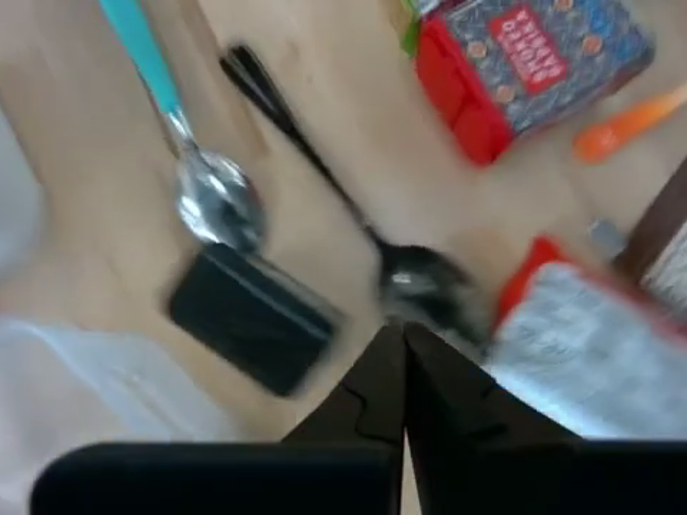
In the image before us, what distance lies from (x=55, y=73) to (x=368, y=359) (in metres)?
0.26

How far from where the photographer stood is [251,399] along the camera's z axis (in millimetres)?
234

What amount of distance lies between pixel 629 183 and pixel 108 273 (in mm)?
273

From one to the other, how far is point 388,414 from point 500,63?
177mm

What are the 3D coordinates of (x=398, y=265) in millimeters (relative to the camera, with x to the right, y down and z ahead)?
(27, 4, 227)

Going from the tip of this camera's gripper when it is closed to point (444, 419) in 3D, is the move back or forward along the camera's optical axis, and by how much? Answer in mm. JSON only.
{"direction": "back", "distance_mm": 42}

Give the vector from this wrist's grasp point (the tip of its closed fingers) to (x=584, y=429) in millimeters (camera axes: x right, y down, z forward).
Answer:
(84, 49, 73)

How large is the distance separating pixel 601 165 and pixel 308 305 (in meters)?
0.18

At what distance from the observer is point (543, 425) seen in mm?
61

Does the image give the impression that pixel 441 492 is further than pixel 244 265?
No

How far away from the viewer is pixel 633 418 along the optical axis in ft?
0.59

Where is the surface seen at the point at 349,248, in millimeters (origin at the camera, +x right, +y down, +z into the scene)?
(3, -5, 237)

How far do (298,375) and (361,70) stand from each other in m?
0.17

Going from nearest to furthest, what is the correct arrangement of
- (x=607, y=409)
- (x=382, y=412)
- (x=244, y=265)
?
(x=382, y=412), (x=244, y=265), (x=607, y=409)

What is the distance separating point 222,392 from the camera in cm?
23.4

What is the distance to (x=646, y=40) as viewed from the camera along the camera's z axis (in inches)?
7.55

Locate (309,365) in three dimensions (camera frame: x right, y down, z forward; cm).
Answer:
(-1.1, 3.5, 15.0)

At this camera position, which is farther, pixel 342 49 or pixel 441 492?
pixel 342 49

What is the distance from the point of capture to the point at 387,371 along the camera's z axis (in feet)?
0.26

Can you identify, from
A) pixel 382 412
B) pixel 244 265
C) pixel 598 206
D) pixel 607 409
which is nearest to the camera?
pixel 382 412

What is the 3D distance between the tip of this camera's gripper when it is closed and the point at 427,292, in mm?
115

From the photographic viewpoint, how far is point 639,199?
23.2 centimetres

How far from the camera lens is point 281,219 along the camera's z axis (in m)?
0.24

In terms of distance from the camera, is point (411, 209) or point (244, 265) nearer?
point (244, 265)

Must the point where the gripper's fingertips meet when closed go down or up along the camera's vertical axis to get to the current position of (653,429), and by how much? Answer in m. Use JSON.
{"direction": "down", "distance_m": 0.048}

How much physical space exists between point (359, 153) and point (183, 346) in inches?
5.27

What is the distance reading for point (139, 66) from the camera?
240 mm
